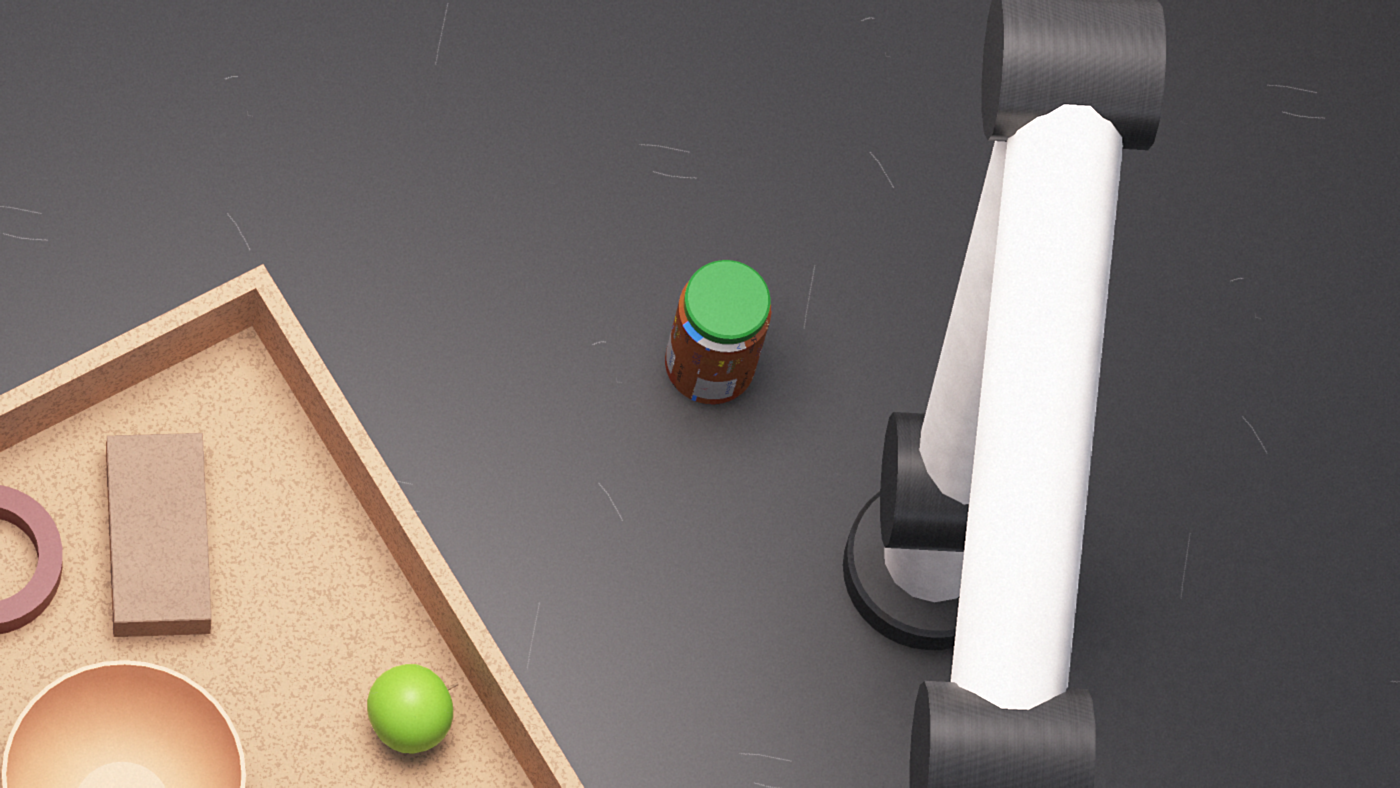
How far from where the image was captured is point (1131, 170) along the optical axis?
15.587 ft

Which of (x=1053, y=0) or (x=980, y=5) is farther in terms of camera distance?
(x=980, y=5)

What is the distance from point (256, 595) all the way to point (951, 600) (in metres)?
0.518

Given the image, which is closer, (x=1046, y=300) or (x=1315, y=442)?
(x=1046, y=300)

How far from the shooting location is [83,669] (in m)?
4.415

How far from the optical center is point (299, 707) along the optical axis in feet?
14.774

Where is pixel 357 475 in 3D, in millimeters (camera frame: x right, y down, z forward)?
(-255, 61, 4539)

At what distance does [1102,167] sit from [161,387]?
915 millimetres

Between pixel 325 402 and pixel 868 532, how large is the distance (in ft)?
1.371

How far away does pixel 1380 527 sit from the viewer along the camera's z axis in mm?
4656

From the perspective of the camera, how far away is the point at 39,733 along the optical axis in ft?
14.541

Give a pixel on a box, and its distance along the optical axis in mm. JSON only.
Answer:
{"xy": [158, 535], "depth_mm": 4509}

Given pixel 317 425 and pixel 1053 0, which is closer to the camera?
pixel 1053 0

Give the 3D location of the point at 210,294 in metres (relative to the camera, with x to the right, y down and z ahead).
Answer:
(-0.364, -0.074, 4.545)

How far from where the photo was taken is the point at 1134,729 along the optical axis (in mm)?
4571

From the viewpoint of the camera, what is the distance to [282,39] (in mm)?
4716

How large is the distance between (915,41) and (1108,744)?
0.593 meters

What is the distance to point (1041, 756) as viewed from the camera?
3.902 meters
